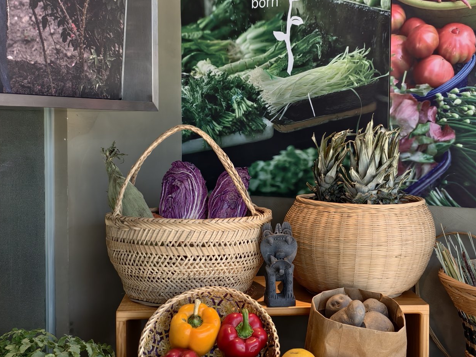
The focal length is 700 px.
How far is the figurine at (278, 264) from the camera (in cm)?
150.9
